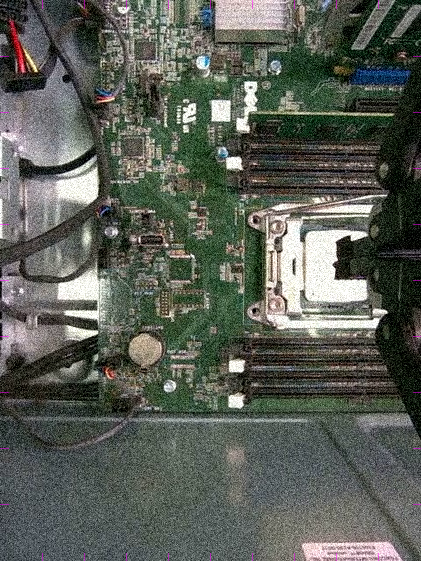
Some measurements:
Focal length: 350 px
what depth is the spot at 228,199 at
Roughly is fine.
21 centimetres.
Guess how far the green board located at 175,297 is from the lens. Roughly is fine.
21 centimetres.
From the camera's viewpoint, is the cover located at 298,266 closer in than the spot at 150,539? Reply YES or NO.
NO.
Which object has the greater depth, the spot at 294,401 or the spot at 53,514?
The spot at 294,401.
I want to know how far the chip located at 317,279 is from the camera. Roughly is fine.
20 centimetres.
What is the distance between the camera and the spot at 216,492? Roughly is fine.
14 centimetres.
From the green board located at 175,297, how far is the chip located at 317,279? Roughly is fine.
9 centimetres.
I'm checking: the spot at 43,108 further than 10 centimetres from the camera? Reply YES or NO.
YES.
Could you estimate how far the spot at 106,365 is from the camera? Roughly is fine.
20 centimetres.
